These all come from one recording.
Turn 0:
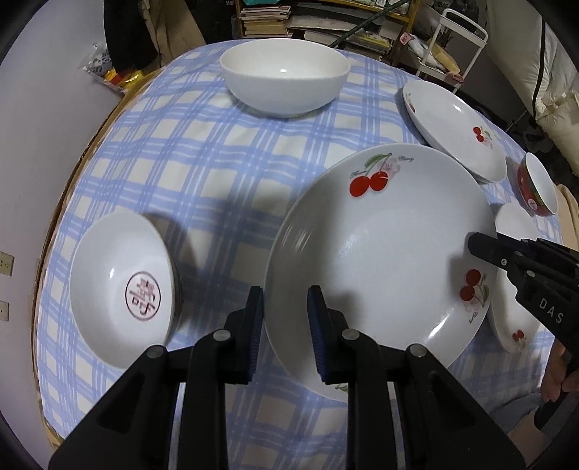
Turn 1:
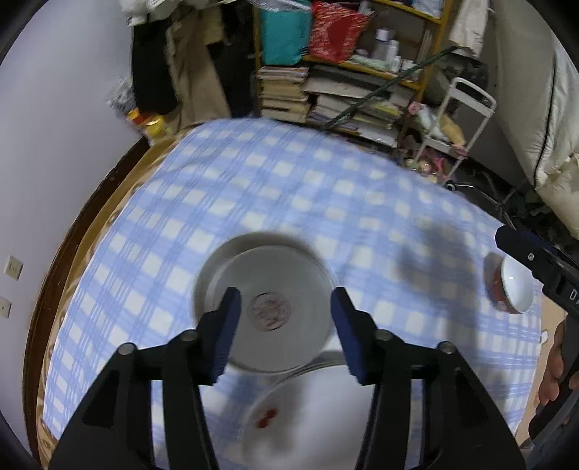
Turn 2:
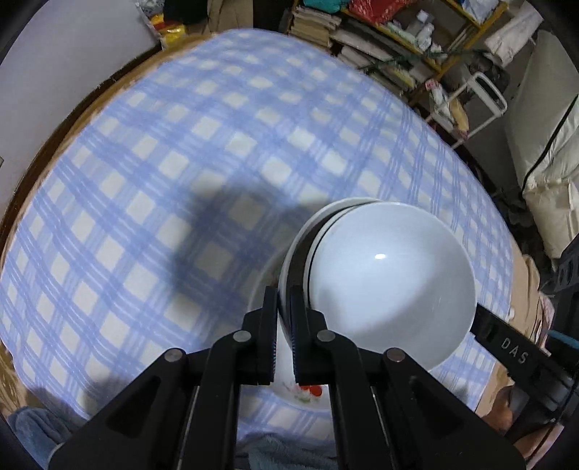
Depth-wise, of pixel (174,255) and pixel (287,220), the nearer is pixel (174,255).
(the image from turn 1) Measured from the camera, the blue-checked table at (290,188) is 32.5 centimetres away.
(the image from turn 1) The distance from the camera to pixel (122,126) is 76.5 centimetres.
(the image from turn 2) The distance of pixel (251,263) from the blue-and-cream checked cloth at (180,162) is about 13.1 centimetres.
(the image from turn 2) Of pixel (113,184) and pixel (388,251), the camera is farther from pixel (113,184).
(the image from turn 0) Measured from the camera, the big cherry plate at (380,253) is 14.4 centimetres away.
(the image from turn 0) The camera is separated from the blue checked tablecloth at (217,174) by 19.0 centimetres.
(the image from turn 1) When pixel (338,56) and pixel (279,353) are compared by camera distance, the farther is pixel (338,56).
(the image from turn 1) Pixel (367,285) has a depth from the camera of 25.5 centimetres.
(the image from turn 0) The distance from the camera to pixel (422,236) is 14.3 centimetres.
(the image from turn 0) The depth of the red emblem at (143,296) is 15.5 centimetres.
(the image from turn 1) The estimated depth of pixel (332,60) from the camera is 64.4 centimetres.
